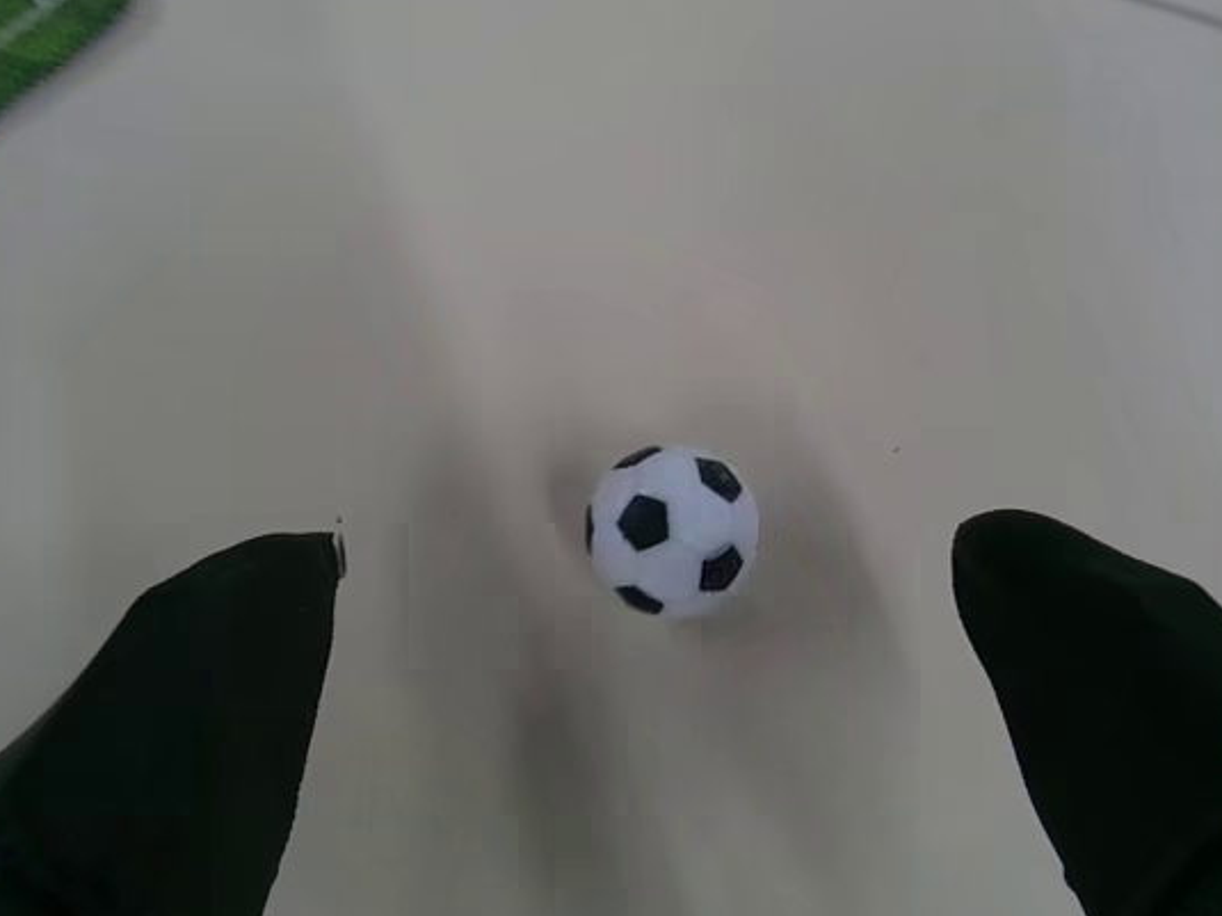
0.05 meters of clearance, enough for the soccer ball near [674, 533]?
yes

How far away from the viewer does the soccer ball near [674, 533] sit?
0.113 meters

